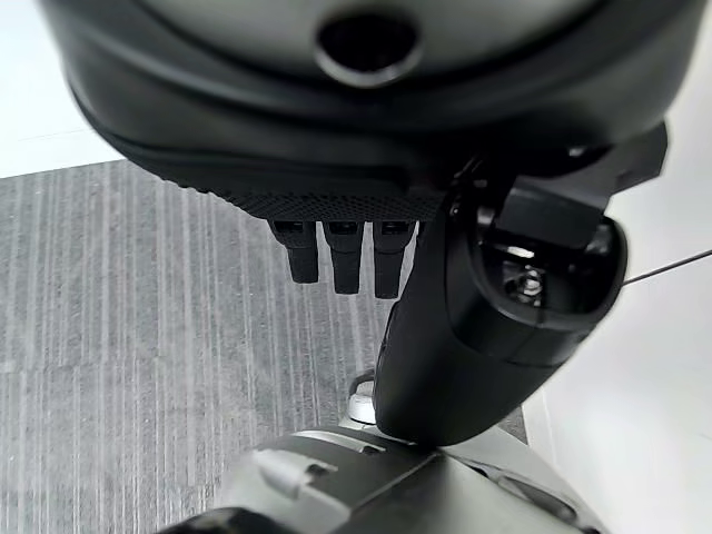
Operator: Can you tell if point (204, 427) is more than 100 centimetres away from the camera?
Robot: No.
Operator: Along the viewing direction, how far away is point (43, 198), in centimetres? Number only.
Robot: 64.7
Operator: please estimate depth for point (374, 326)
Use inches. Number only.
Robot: 23.6
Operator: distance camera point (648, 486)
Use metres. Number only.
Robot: 0.303
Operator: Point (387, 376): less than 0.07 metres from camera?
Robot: No.
